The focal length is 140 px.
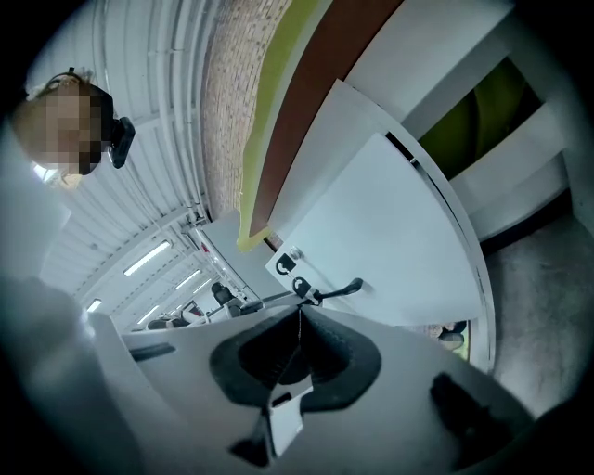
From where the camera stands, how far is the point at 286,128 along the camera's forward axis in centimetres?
11.7

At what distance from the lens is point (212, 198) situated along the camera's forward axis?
2.363 metres

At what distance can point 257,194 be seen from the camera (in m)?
0.190

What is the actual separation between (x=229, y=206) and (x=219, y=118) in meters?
1.211

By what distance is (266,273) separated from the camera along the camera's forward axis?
1.507 m

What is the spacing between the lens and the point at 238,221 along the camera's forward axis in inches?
64.53

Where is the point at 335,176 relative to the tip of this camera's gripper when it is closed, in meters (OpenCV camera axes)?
(0.049, -0.124, 0.047)

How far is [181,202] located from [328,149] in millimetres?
3424

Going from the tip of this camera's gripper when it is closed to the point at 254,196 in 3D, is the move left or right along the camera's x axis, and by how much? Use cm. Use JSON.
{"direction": "left", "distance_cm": 5.6}

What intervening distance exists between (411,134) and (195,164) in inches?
96.14

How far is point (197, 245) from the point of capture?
140.45 inches

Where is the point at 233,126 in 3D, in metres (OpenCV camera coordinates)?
(-0.564, -0.947, 0.948)

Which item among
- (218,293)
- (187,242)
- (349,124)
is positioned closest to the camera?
(349,124)

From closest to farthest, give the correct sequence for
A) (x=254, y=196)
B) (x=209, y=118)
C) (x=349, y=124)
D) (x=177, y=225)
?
1. (x=349, y=124)
2. (x=254, y=196)
3. (x=209, y=118)
4. (x=177, y=225)

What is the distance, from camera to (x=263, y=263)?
1.535 metres

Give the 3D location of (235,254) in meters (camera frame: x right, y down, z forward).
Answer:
(-0.703, 0.186, 1.449)

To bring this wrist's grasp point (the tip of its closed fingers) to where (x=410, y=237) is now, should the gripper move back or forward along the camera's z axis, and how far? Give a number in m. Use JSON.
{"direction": "forward", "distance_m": 0.025}

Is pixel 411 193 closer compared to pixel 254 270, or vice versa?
pixel 411 193

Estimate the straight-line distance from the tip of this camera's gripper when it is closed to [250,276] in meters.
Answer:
1.452

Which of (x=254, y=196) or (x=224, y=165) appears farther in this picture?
(x=224, y=165)

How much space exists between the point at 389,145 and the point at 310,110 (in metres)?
0.085

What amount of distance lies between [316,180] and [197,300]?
18.427ft

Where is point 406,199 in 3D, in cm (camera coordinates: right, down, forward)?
(10.5, -3.7, 11.7)

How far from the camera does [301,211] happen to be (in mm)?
227

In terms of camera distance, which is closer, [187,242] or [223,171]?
[223,171]

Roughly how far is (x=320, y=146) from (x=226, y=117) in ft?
4.578

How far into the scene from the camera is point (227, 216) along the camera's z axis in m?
1.601
